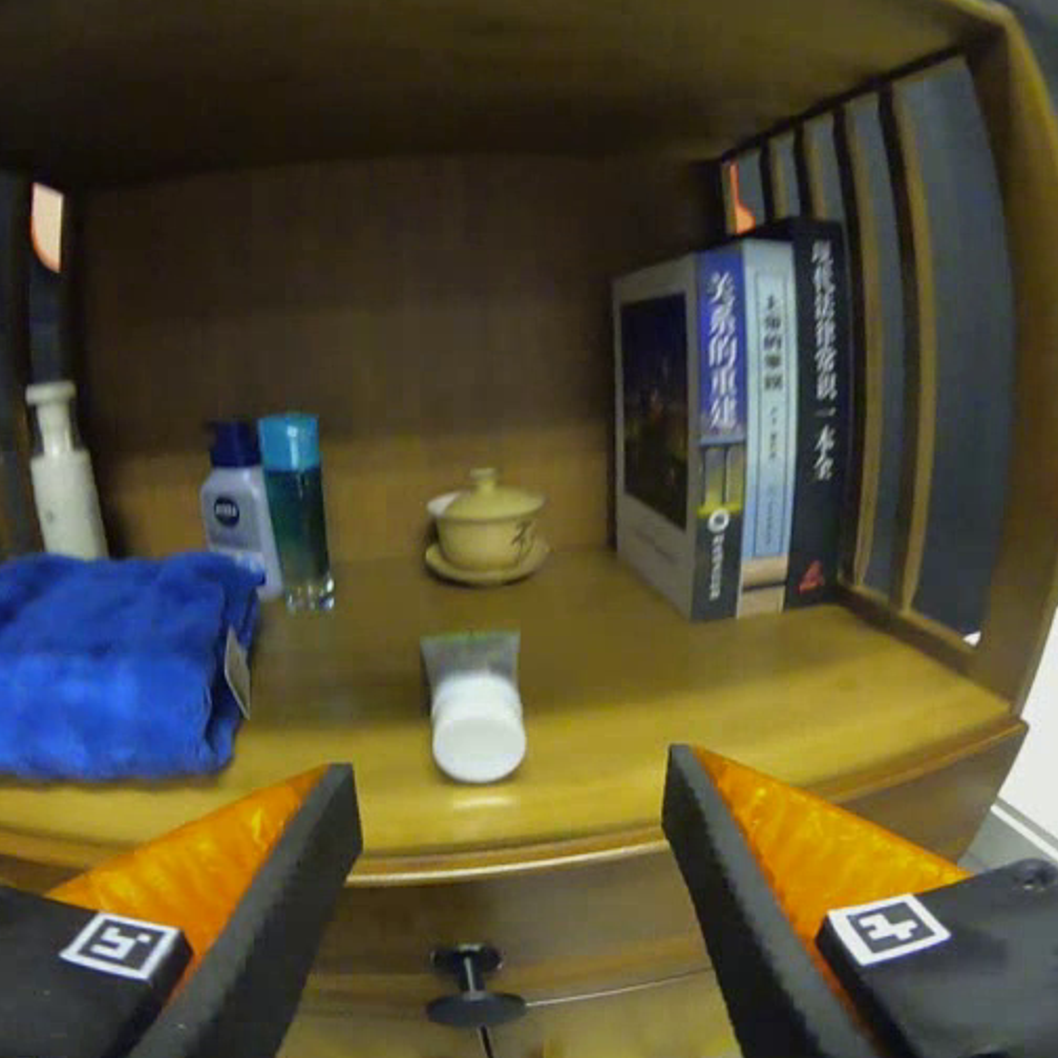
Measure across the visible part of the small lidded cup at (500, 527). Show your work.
True span ≈ 8.0 cm
Edges: (429, 527), (544, 527)
Apparent span = 544 - 429 = 115 px
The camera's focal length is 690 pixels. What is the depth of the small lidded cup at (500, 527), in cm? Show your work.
Depth = focal length · true span / apparent span = 690 · 8.0 / 115 = 48.0 cm
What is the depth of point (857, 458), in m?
0.376
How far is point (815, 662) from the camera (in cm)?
32.8
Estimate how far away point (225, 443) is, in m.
0.438
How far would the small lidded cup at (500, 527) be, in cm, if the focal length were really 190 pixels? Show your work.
Depth = focal length · true span / apparent span = 190 · 8.0 / 115 = 13.2 cm
